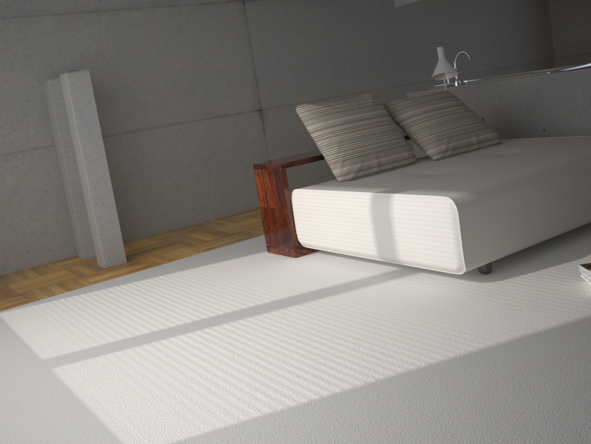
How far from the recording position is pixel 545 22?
403 inches

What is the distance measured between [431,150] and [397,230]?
1.39 meters

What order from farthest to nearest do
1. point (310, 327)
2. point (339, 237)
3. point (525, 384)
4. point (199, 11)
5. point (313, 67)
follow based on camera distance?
point (313, 67) > point (199, 11) > point (339, 237) > point (310, 327) > point (525, 384)

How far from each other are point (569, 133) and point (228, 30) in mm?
3649

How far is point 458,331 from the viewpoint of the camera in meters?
3.13

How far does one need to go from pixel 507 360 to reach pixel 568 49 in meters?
8.76

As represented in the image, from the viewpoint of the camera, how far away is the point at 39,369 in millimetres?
3461

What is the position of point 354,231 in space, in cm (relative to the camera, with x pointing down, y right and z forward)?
(6, 39, 433)

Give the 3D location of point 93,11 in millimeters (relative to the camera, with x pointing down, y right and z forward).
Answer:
(-2062, -1982, 6321)

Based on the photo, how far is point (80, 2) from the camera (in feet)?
20.5

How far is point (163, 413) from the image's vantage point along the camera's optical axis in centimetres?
274

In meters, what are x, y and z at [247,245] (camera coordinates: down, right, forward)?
(0.20, -0.41, 5.66)

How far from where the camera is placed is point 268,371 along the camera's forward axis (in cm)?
301

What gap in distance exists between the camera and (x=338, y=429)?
2.41 metres

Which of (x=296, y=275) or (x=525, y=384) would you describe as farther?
(x=296, y=275)

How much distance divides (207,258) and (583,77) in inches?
141

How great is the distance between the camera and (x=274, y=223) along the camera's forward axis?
16.7ft

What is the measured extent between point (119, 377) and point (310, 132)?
2451 millimetres

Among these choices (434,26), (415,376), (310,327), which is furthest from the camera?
(434,26)

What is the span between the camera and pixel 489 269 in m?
3.89

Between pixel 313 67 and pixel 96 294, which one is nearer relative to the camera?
pixel 96 294

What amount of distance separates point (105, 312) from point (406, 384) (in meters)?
2.36

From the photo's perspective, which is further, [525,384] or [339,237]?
[339,237]
